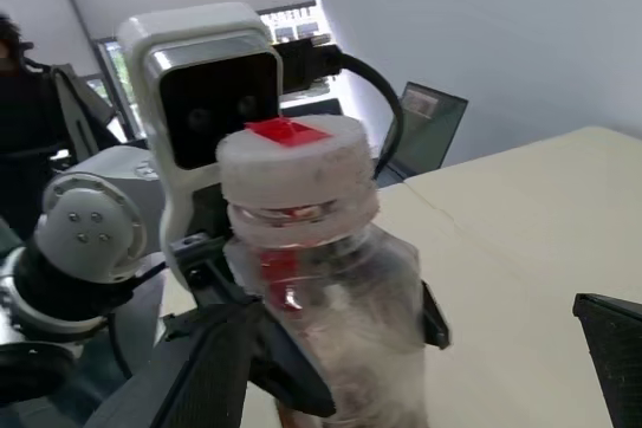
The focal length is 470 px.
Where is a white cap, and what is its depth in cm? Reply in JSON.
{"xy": [322, 177], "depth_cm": 11.3}
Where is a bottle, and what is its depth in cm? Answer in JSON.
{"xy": [326, 268], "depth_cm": 12.7}
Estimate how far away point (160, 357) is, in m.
0.071
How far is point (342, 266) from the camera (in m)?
0.129
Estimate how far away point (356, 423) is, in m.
0.155
